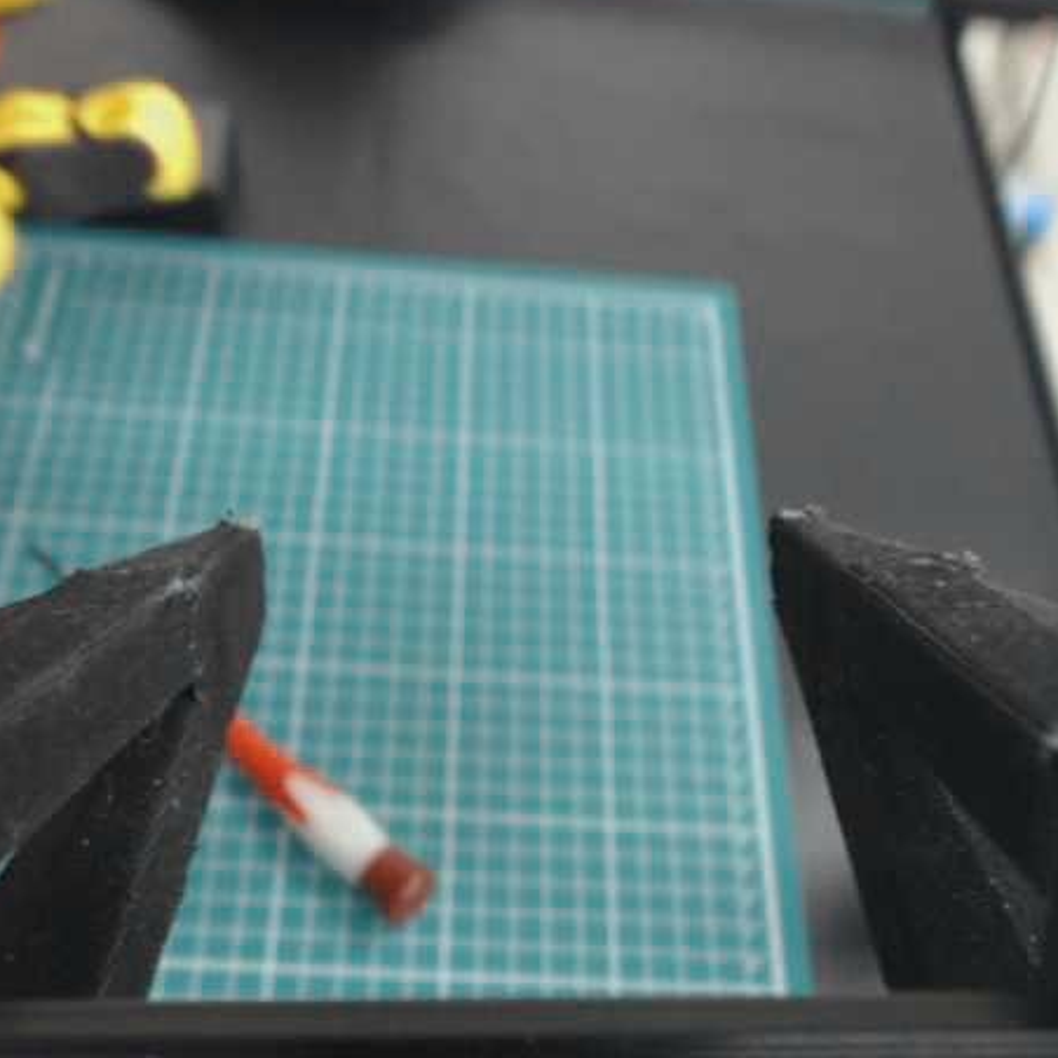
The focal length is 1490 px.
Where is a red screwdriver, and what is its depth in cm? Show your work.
Location: (331, 824)
Edge pixels: (302, 841), (346, 796)
Size in the image = √((346 − 302)² + (841 − 796)²) = 63 px
True size ≈ 1.8 cm
Depth = focal length × true size / size in the image = 1490 × 1.8 / 63 = 42.6 cm
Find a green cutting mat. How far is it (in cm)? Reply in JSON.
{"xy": [510, 472], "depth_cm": 55.2}
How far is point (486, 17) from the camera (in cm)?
73.3
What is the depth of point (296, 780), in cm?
44.7
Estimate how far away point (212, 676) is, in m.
0.142
